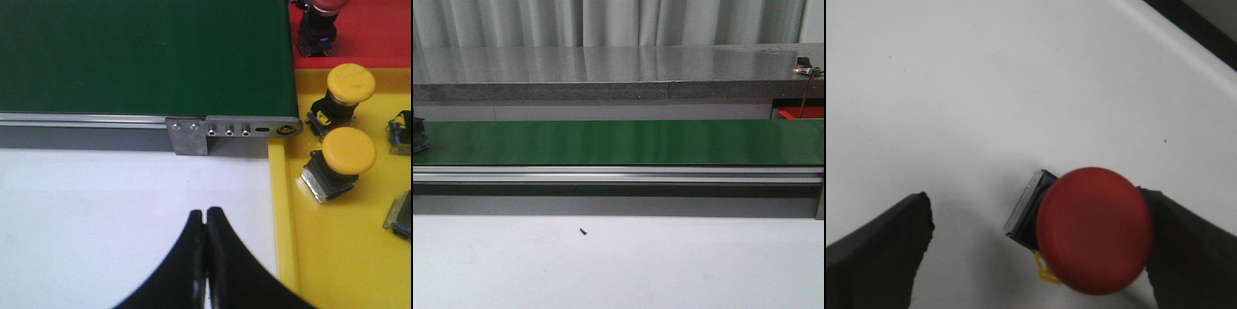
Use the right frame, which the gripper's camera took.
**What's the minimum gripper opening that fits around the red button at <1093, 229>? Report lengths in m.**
Something like 0.038 m.

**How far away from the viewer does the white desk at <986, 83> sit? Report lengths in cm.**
Maybe 17.9 cm.

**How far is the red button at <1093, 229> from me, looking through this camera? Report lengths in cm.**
9.9 cm or so.

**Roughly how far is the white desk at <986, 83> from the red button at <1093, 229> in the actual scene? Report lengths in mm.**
109 mm or so.

